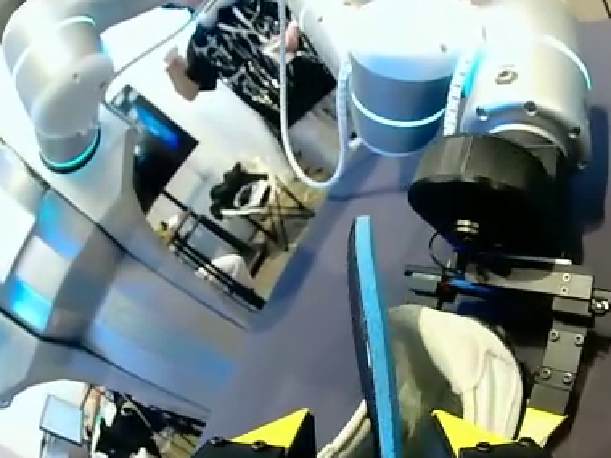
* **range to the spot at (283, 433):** 9.3 cm
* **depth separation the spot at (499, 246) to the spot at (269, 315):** 30.1 cm
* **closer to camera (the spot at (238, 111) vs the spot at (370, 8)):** The spot at (370, 8)
